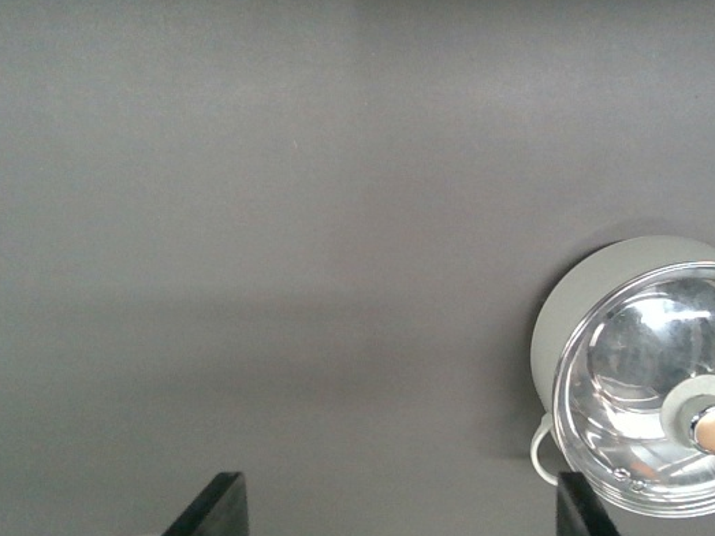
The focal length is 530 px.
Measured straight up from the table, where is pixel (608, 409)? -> 5 centimeters.
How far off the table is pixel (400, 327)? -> 0 centimeters.
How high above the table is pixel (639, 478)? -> 12 centimeters.
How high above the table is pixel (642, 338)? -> 5 centimeters.
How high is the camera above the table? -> 56 centimeters.
